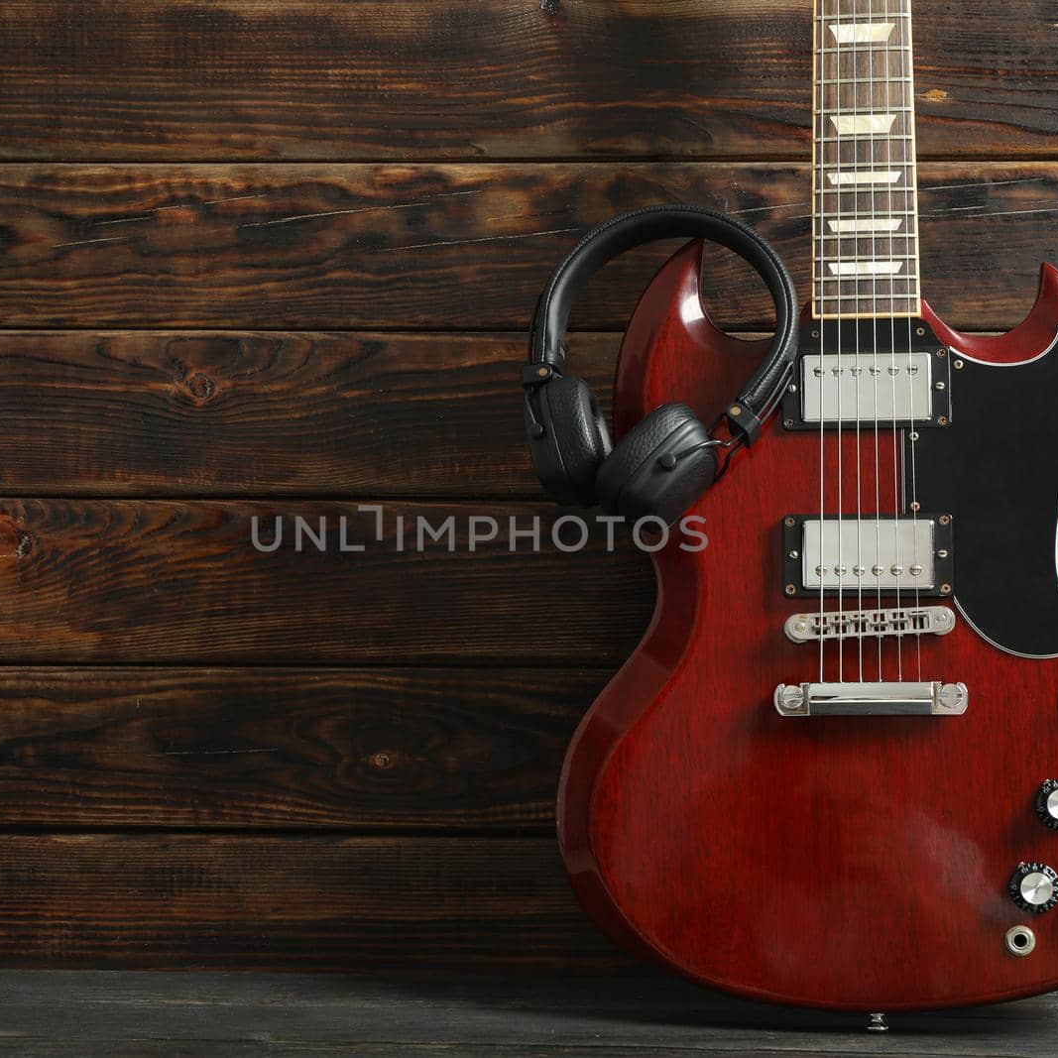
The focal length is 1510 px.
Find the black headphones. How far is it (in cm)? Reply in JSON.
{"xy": [665, 431], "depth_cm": 78.0}
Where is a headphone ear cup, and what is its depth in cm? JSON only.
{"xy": [570, 441], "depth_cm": 79.1}
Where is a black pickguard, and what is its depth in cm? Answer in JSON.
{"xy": [1007, 495], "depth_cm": 81.4}
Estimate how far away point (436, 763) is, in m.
0.948
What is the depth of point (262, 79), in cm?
97.1
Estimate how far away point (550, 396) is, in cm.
79.9
